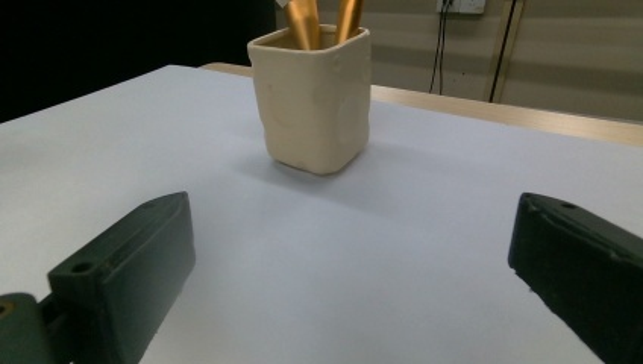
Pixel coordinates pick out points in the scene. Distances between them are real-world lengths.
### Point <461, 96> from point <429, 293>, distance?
140.1 centimetres.

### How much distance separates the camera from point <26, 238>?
25.5 centimetres.

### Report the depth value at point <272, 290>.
20.0 centimetres.

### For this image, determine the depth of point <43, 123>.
44.3 centimetres.

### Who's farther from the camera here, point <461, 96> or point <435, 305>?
Point <461, 96>.

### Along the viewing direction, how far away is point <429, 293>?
19.0 centimetres.

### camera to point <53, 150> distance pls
37.4 centimetres.

